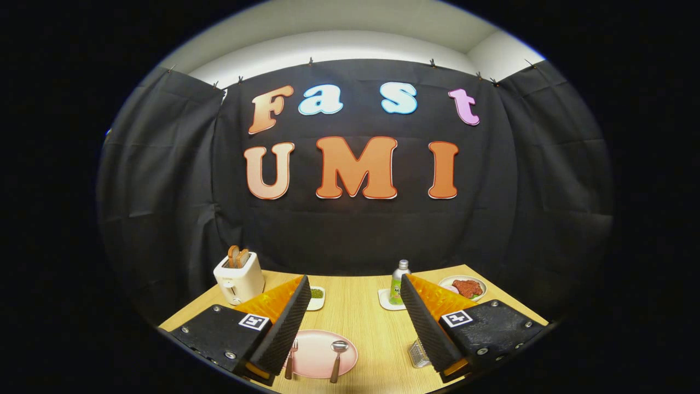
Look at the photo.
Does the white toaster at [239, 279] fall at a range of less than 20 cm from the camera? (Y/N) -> N
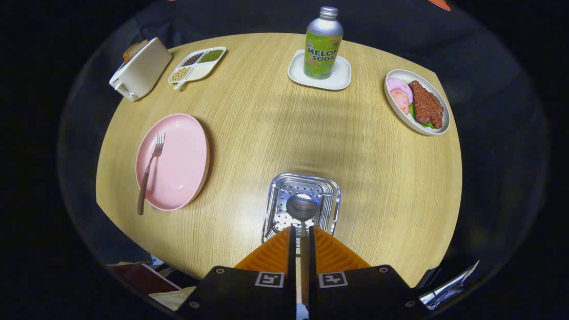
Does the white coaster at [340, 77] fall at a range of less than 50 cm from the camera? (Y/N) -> Y
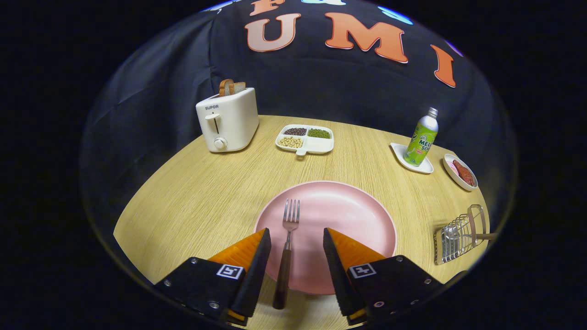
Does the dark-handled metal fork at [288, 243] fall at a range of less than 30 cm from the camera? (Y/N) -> Y
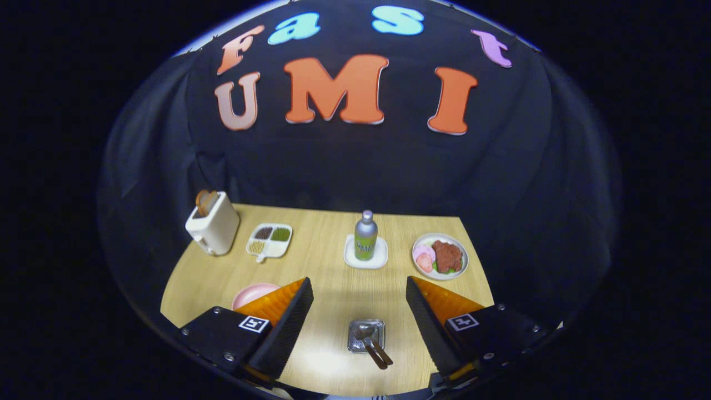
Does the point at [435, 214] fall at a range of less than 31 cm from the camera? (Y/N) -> N
